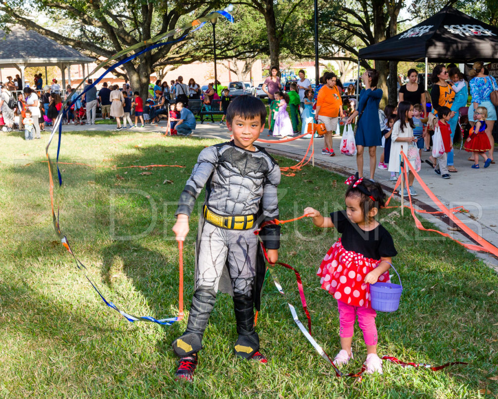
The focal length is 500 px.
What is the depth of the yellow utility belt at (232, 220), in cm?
315.4
